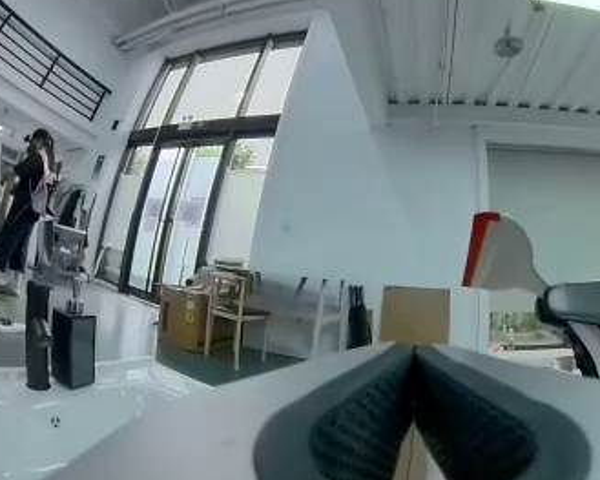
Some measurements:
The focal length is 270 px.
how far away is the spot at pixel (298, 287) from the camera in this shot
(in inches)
~89.9 inches.

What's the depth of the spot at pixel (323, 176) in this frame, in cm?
~283.1 centimeters.

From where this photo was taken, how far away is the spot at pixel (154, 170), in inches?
~176.4 inches.

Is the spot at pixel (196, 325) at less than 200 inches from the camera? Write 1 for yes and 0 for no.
1

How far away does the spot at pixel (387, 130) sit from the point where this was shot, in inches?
~103.1 inches.

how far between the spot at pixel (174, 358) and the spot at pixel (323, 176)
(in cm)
~208.3 centimeters.

